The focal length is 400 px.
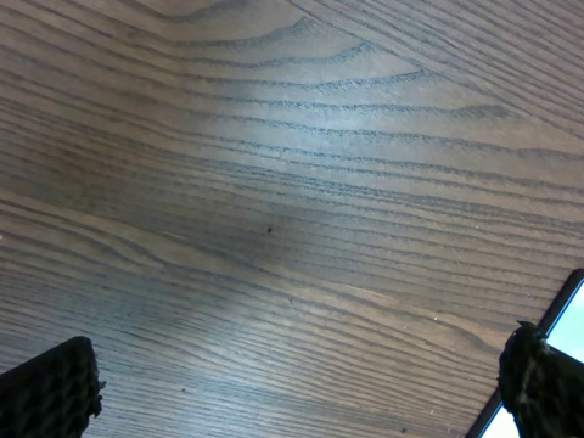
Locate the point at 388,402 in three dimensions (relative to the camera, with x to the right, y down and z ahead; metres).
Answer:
(0.059, 0.112, 0.240)

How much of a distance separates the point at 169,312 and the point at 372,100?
0.15m

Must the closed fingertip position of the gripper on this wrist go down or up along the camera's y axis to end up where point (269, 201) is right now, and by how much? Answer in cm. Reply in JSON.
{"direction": "up", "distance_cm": 4.3}

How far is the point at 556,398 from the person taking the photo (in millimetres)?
74

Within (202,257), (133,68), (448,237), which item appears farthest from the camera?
(448,237)

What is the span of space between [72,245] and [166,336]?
6.6 centimetres

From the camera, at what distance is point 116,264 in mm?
195

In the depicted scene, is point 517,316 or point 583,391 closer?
point 583,391

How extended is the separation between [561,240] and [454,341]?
8.8 cm

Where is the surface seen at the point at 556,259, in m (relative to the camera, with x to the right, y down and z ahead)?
(0.161, 0.025, 0.239)

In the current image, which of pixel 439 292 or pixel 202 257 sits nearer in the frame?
pixel 202 257

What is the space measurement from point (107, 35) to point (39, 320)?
0.14 meters

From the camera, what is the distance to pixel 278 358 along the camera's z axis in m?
0.22

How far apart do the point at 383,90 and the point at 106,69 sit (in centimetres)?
13.2

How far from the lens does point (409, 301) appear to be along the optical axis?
0.23 m

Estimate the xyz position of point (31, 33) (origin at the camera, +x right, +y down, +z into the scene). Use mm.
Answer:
(-112, -80, 168)

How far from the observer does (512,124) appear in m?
0.21

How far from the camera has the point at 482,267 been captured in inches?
9.09

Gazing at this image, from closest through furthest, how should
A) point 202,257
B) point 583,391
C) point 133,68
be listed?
point 583,391, point 133,68, point 202,257

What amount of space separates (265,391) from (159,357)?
0.06 m

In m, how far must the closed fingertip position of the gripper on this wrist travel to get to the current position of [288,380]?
0.14

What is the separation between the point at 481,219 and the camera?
0.735ft

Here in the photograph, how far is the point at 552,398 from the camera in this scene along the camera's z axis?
7.5 centimetres

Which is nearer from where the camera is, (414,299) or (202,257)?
(202,257)

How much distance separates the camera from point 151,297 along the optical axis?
7.93 inches

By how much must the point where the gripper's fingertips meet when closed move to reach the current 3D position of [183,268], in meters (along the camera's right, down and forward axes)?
(-0.054, -0.009, 0.106)

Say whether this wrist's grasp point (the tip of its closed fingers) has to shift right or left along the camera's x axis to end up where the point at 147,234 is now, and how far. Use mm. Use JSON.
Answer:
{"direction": "left", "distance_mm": 70}
